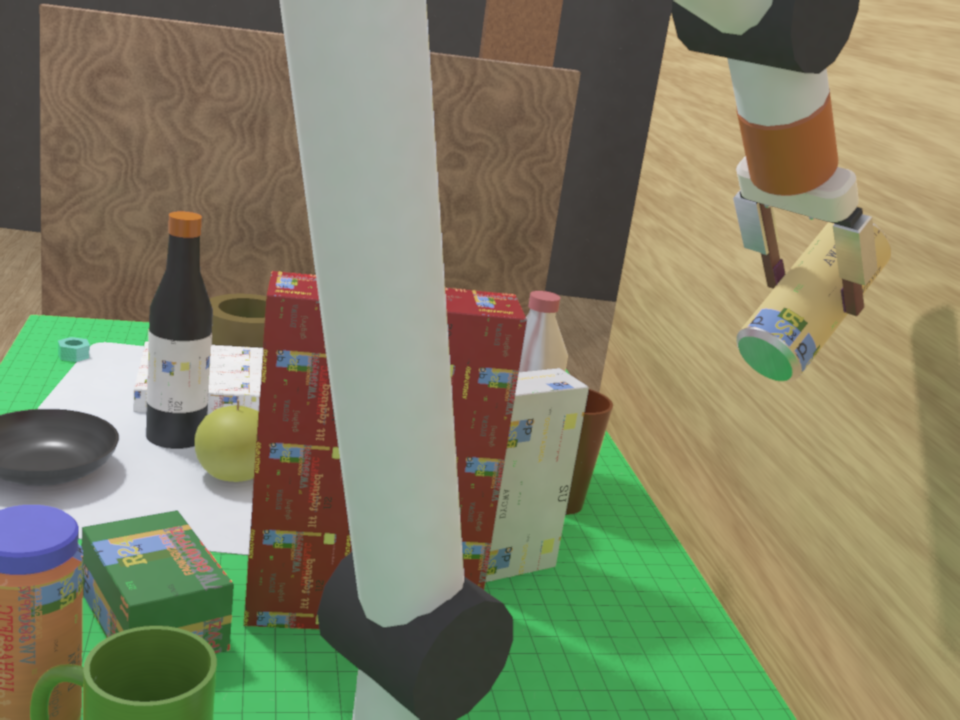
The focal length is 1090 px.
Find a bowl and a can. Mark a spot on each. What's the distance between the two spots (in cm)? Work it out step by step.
Bowl: at (53, 445), depth ≈ 104.2 cm
Can: at (801, 310), depth ≈ 76.7 cm
Difference in the image plane ≈ 64.7 cm
Depth difference = 104.2 - 76.7 = 27.5 cm
Distance = sqrt(difference in the image plane^2 + depth difference^2) = sqrt(64.7^2 + 27.5^2) = 70.3 cm
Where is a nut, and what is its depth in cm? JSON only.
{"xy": [73, 349], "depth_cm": 124.3}
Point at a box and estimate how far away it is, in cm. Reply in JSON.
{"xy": [155, 578], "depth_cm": 77.1}
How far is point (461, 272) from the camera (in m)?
1.591
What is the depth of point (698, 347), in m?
1.237
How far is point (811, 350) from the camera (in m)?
0.768
